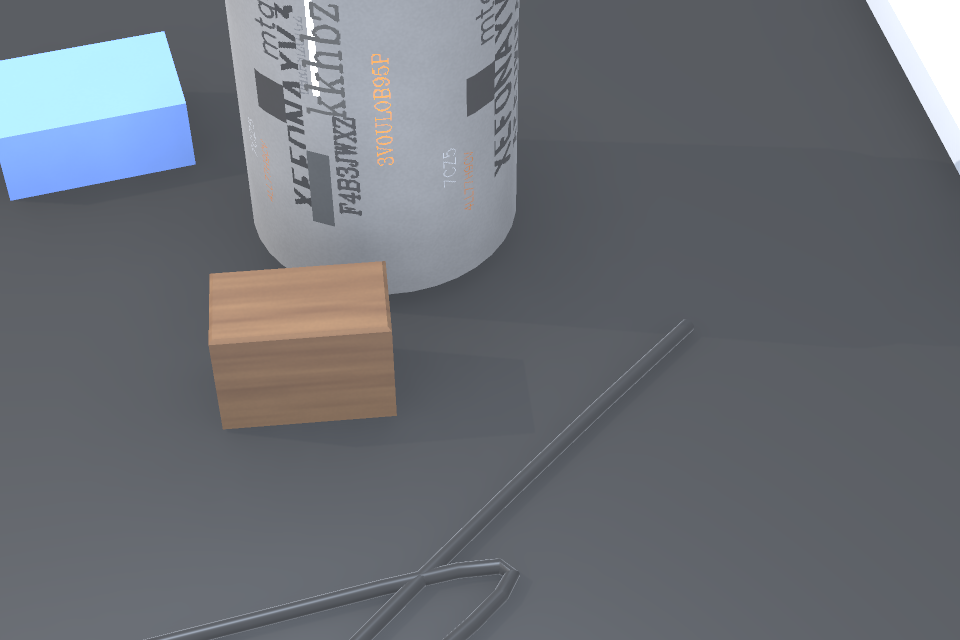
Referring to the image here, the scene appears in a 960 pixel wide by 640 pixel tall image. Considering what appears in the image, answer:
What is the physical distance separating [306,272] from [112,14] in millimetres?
166

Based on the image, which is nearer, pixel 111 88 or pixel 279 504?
pixel 279 504

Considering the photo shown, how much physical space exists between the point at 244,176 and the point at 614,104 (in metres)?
0.108

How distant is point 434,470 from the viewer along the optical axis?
395 mm

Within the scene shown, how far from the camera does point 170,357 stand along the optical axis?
421 mm

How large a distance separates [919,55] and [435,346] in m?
0.173

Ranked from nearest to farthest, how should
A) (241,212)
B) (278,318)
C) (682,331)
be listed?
(278,318)
(682,331)
(241,212)

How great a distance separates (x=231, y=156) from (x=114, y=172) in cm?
3.2

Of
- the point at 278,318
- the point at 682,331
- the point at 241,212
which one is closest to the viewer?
the point at 278,318

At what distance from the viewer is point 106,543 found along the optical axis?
1.250 feet

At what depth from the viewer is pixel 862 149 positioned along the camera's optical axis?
47.6 cm

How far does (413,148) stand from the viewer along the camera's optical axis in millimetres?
396

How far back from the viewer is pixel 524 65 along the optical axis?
0.503 meters

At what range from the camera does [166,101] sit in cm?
45.8

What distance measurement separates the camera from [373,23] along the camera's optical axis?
1.209 ft

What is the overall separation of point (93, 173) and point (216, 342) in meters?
0.104

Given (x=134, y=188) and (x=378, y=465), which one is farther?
(x=134, y=188)

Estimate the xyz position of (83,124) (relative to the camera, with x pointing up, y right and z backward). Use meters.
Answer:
(0.052, -0.105, -0.452)

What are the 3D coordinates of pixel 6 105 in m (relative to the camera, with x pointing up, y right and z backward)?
(0.058, -0.127, -0.457)

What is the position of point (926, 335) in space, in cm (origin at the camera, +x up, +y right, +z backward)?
(-0.4, 11.2, -42.5)

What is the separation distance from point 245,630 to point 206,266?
11.6cm

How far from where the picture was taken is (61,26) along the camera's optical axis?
1.699 feet

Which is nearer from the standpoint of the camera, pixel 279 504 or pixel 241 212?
pixel 279 504
